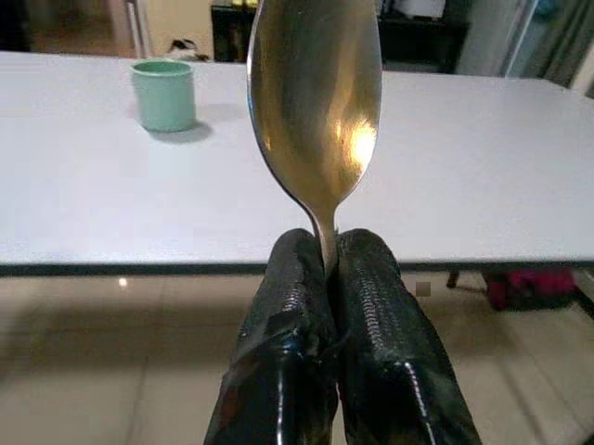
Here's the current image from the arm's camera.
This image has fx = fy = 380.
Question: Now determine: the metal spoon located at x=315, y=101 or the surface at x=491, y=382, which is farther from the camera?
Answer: the surface at x=491, y=382

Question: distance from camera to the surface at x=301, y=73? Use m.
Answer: 0.10 m

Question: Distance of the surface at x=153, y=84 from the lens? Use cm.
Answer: 47 cm

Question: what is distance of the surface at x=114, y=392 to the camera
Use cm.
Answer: 88 cm

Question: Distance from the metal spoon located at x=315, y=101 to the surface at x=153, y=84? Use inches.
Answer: 17 in

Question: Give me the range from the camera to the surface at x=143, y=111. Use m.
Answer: 0.48 m

